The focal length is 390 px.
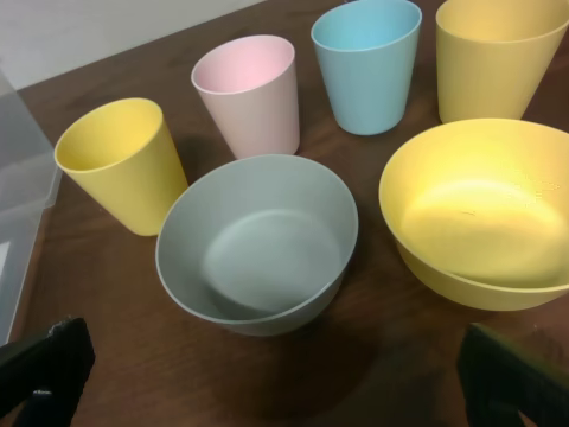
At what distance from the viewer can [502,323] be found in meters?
0.206

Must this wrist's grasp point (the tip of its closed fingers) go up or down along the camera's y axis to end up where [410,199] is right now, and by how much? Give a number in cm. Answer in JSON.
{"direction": "up", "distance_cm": 4.3}

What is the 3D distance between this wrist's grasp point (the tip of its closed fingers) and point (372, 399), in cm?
12.5

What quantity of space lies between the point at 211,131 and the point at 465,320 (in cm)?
26.9

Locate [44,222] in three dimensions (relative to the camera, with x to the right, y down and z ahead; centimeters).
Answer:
(-21.4, 0.8, 33.3)

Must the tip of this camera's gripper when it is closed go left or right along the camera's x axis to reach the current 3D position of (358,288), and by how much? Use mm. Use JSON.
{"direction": "right", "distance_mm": 49}

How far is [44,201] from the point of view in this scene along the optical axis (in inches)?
13.59

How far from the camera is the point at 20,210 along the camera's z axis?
1.032 feet

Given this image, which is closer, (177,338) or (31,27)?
(177,338)

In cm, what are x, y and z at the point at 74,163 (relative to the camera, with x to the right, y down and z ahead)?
(-14.5, -3.5, 25.8)

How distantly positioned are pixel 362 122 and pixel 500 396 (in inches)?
9.96

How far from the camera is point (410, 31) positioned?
9.83 inches

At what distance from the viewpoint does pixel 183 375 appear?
22.0 cm

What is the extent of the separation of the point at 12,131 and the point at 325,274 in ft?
0.937

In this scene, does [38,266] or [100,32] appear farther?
[100,32]

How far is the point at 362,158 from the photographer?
0.304m

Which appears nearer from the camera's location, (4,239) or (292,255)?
(292,255)

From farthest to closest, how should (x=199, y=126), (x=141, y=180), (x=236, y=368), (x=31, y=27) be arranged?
(x=31, y=27), (x=199, y=126), (x=141, y=180), (x=236, y=368)

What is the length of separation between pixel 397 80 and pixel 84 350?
0.256m

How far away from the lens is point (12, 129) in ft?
1.026

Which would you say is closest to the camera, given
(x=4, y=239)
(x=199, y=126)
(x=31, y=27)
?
(x=4, y=239)

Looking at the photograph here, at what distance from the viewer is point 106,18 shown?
0.505m

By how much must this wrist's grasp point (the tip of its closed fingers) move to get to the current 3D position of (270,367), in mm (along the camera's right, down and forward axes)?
(-4, 51, 119)

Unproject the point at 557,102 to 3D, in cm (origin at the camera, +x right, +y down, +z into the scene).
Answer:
(21.0, -8.5, 30.1)

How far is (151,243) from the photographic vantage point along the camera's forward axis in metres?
0.290

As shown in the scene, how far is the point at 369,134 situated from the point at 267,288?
155 millimetres

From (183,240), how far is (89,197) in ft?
0.497
